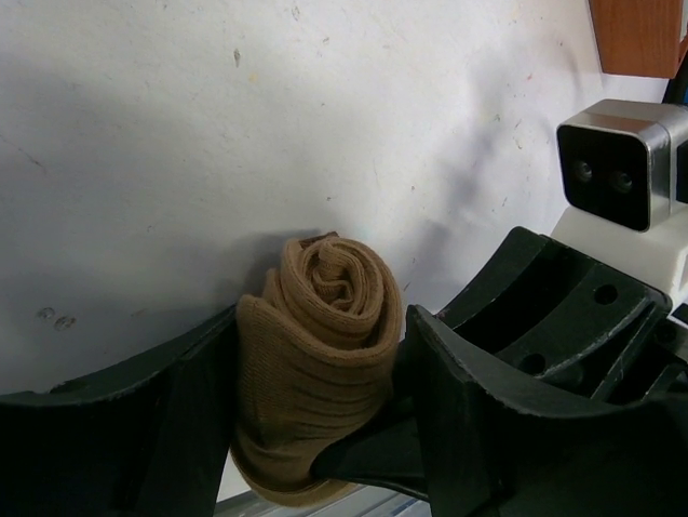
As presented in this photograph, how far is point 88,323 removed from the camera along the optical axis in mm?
113

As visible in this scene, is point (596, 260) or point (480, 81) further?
point (480, 81)

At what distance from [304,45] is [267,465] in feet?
0.439

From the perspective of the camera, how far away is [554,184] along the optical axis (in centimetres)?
35.2

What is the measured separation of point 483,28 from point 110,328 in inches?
7.85

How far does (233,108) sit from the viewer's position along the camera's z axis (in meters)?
0.121

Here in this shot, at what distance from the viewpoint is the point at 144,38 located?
0.324 feet

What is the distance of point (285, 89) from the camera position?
0.132 metres

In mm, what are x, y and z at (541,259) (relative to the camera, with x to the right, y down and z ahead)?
(77, 0, 165)

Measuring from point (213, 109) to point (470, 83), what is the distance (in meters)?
0.139

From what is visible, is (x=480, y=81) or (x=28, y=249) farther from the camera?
(x=480, y=81)

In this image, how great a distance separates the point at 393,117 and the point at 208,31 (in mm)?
85

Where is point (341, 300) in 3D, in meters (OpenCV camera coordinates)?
(-0.001, 0.013, 0.137)

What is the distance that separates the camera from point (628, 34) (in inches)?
11.30

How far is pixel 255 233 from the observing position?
0.143 m

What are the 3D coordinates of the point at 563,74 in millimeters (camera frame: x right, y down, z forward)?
(148, -124, 284)

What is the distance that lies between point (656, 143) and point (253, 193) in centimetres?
13.4

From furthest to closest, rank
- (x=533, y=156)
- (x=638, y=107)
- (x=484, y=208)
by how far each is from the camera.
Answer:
(x=533, y=156) → (x=484, y=208) → (x=638, y=107)

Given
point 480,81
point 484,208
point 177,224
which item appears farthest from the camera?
point 484,208

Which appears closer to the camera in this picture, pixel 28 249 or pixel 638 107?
pixel 28 249

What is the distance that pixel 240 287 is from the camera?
147 millimetres

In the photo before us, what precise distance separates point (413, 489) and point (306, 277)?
0.079 m

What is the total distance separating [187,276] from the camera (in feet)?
0.426
